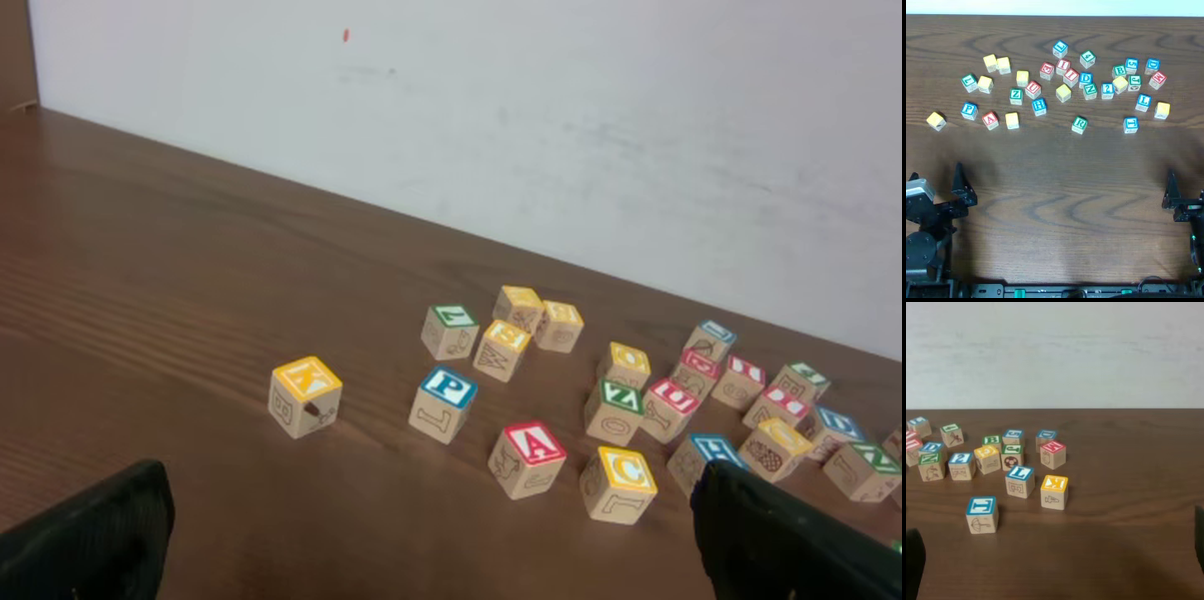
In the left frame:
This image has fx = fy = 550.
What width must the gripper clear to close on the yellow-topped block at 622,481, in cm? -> 4.5
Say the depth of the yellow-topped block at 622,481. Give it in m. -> 0.304
